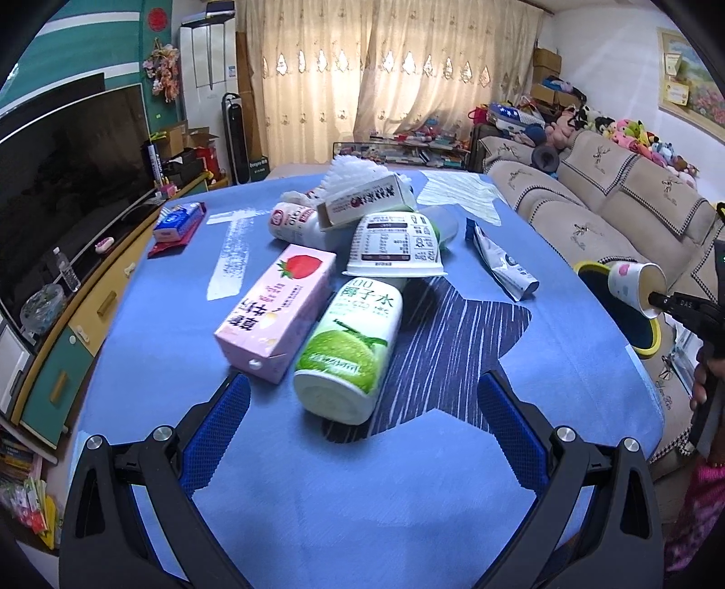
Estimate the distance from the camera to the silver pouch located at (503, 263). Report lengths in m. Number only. 0.294
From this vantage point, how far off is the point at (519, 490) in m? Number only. 0.135
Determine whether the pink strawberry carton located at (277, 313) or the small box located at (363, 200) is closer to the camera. pink strawberry carton
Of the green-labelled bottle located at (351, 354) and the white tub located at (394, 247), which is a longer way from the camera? white tub
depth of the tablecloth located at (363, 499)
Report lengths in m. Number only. 0.141
